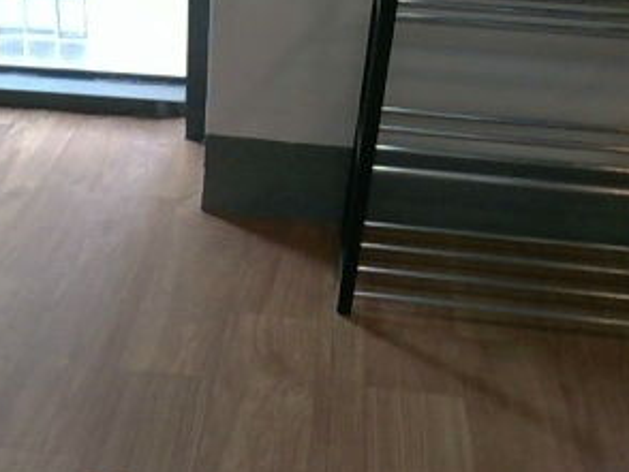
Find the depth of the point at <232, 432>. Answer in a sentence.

I'd estimate 0.814 m.

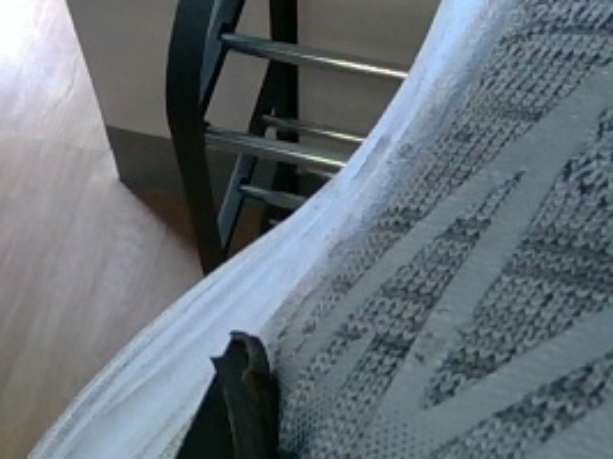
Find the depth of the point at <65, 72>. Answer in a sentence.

I'd estimate 1.049 m.

